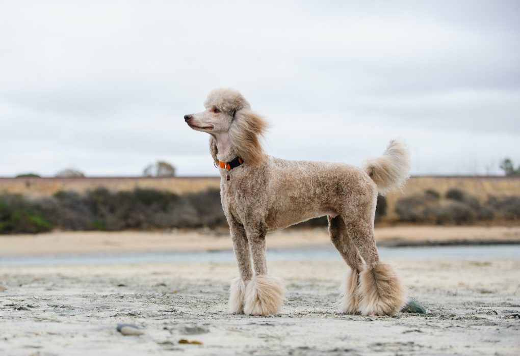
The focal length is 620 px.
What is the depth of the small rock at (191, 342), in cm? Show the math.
Endpoints: (177, 341), (202, 342)
Physical size ≈ 17.2 cm
Size in the image = √((202 − 177)² + (342 − 341)²) = 25 px
Depth = focal length × physical size ÷ size in the image = 620 × 17.2 ÷ 25 = 426.6 cm
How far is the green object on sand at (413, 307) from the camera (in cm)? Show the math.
Endpoints: (401, 309), (426, 310)
Physical size ≈ 26.6 cm
Size in the image = √((426 − 401)² + (310 − 309)²) = 25 px
Depth = focal length × physical size ÷ size in the image = 620 × 26.6 ÷ 25 = 659.7 cm
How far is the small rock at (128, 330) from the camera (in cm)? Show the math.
Endpoints: (116, 330), (142, 330)
Physical size ≈ 19.1 cm
Size in the image = 142 − 116 = 26 px
Depth = focal length × physical size ÷ size in the image = 620 × 19.1 ÷ 26 = 455.5 cm
